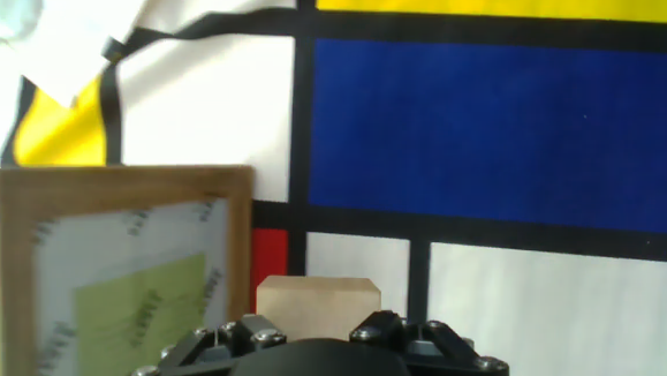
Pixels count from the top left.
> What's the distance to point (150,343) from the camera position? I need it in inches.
15.5 in or so.
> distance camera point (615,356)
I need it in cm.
It's about 48.4 cm away.
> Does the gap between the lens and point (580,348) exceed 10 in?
yes
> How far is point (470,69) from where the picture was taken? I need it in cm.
47.6 cm.
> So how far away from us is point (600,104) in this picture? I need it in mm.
Looks like 467 mm.
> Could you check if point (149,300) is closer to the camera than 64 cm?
yes
